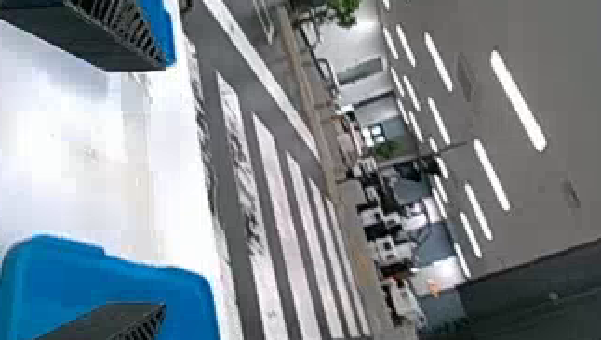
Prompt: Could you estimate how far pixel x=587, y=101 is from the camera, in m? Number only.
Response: 3.12

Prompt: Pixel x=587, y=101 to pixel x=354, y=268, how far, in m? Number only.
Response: 4.69

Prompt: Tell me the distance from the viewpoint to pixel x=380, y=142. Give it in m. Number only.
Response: 9.28

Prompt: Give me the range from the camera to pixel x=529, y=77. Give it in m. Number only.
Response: 4.00

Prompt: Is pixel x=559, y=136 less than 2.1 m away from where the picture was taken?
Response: Nope.

